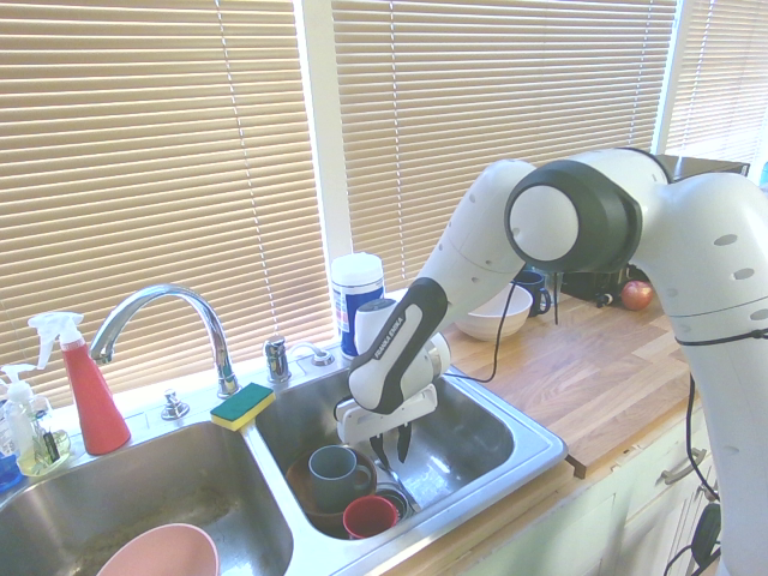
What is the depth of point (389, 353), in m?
0.658
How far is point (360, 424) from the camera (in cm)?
85.4
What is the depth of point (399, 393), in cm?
68.9
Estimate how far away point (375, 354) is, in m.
0.676
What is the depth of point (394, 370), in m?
0.659
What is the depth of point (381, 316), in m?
0.786
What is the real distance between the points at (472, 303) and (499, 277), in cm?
4.9
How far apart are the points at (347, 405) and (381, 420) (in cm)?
7.4
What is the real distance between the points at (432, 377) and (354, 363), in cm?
12.8
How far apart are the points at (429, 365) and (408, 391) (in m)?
0.055
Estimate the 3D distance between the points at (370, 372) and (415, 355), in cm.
8.1
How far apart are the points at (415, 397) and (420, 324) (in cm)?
33.0
